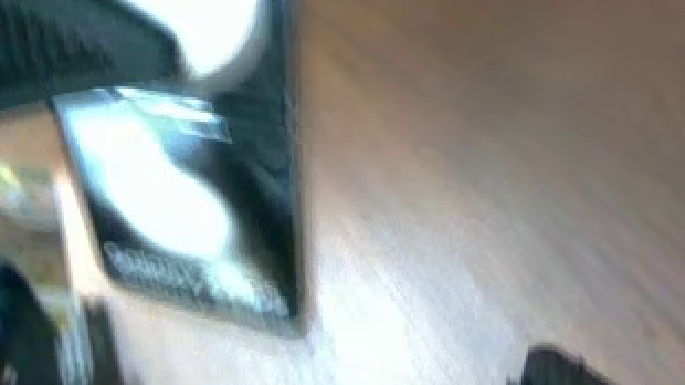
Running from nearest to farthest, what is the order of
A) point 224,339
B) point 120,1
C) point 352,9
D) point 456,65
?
point 120,1
point 456,65
point 352,9
point 224,339

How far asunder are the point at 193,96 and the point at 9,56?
44 millimetres

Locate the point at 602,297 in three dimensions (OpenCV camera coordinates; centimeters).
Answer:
(8.2, 3.3, 24.4)

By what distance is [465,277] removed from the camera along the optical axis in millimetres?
292

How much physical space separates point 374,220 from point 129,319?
1.006 ft

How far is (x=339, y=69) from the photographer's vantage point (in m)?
0.400

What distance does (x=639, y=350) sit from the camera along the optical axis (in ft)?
0.757

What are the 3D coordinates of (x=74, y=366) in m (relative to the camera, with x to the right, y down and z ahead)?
(-0.215, 0.138, 0.568)

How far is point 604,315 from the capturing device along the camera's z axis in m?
0.242

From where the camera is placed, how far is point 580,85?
0.267 meters

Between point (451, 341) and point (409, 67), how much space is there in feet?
0.434

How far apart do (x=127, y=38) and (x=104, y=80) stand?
0.041 feet

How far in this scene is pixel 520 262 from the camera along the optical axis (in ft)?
0.892

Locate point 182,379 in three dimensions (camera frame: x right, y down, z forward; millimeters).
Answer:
(-104, 120, 469)

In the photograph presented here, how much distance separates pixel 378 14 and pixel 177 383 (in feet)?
0.886

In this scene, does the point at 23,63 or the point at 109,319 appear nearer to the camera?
the point at 23,63

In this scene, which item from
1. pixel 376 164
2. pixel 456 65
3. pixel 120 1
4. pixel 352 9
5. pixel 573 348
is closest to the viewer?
pixel 120 1

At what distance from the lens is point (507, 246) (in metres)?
0.278

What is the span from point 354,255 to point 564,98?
12.7 centimetres

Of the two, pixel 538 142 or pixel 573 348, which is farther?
pixel 538 142

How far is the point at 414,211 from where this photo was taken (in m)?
0.324

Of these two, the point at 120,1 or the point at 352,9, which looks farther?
the point at 352,9

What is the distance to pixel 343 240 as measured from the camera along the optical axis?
0.360m
